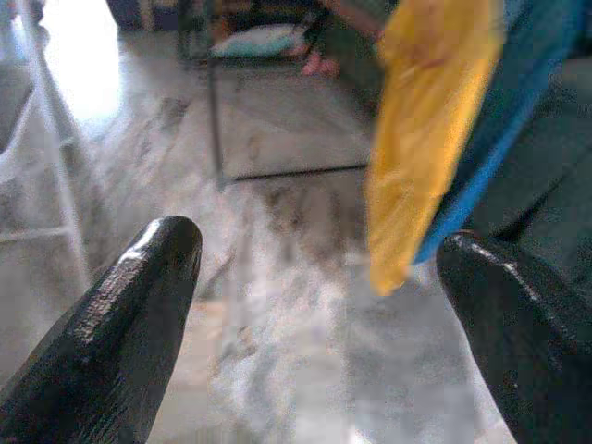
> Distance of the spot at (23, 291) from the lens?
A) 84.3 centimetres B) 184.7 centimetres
A)
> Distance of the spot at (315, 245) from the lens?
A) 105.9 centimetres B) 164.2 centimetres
A)
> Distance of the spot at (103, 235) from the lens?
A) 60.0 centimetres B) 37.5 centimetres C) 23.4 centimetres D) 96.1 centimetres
D)
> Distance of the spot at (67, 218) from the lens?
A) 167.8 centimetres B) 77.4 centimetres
B)
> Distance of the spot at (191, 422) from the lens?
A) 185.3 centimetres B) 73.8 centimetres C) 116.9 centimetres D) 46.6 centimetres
B)
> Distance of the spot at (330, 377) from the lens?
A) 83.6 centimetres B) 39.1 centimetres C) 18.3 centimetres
A)
